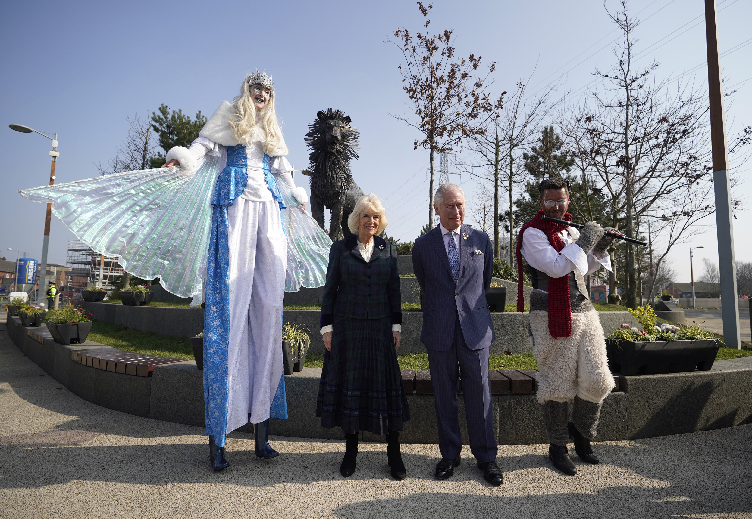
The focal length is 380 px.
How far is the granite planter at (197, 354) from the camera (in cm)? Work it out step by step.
Opposite edges: (196, 336), (201, 369)
Real size ~ 29.6 cm
Size in pixels = sqrt((201 - 196)**2 + (369 - 336)**2) = 33 px
Distance = focal length * real size / size in pixels = 380 * 29.6 / 33 = 340.8 cm
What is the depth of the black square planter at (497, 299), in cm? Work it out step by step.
Opposite edges: (496, 286), (496, 312)
Real size ~ 36.2 cm
Size in pixels = 312 - 286 = 26 px
Distance = focal length * real size / size in pixels = 380 * 36.2 / 26 = 529.1 cm
